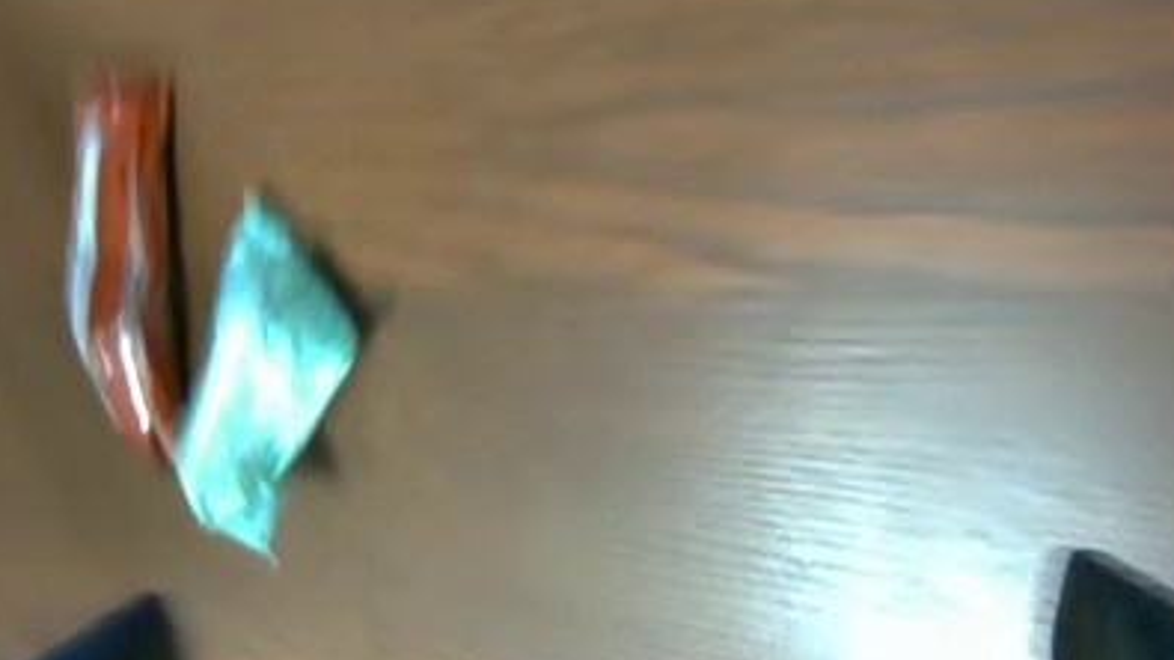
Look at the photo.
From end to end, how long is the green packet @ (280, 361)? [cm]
11.5 cm or so.
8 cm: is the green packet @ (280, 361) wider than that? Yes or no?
No.
